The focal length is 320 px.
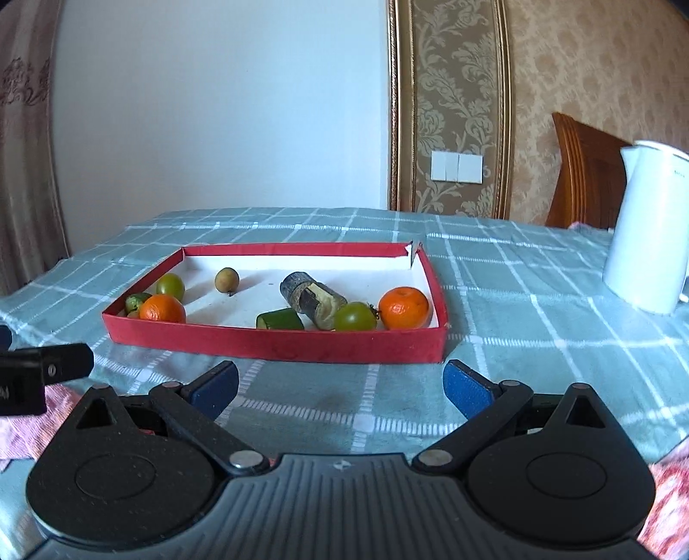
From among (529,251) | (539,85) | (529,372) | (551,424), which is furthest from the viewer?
(539,85)

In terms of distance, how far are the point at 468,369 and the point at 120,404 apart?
0.392ft

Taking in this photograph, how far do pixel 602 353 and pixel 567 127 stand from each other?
1.028 metres

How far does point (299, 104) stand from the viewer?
85.3 cm

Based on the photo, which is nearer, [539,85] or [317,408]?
[317,408]

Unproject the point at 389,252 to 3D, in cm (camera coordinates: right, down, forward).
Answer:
(6.0, -4.3, 39.8)

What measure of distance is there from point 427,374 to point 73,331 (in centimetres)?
37.0

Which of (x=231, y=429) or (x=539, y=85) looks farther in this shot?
(x=539, y=85)

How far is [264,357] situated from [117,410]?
18.3 centimetres

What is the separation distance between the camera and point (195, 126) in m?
0.849

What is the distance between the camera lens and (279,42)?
76.2 centimetres

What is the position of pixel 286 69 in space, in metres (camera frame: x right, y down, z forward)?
(-0.162, -0.655, 0.802)

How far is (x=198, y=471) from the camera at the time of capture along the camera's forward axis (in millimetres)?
49

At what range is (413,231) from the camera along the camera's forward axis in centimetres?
56.9

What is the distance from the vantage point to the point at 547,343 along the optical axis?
25.6 centimetres

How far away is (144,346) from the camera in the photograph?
256 millimetres

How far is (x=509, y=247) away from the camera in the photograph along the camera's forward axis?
1.642 ft

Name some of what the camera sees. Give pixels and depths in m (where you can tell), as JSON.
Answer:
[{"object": "white kettle", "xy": [646, 228]}, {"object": "red tray", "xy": [274, 343], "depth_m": 0.237}, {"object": "small brown fruit", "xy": [227, 279], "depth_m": 0.338}, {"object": "green tomato", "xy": [171, 286], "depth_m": 0.312}]
